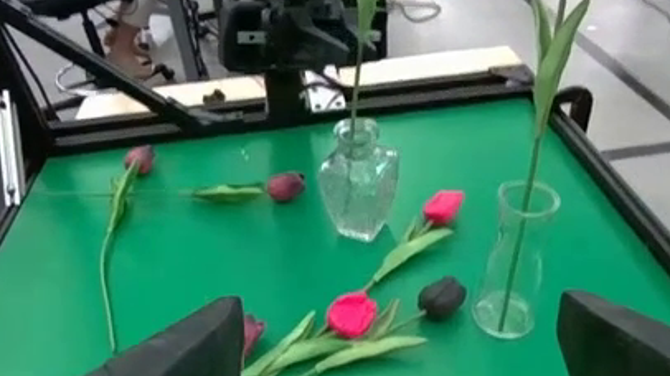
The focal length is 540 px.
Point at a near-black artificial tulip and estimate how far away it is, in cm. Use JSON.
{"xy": [443, 296], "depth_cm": 48.8}
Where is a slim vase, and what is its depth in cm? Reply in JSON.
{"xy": [509, 289], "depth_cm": 45.2}
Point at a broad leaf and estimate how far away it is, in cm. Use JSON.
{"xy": [370, 348], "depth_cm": 46.8}
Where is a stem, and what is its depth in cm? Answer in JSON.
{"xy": [311, 373], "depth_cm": 46.3}
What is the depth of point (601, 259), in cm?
54.9
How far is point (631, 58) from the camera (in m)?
2.628
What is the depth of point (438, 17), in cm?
312.1
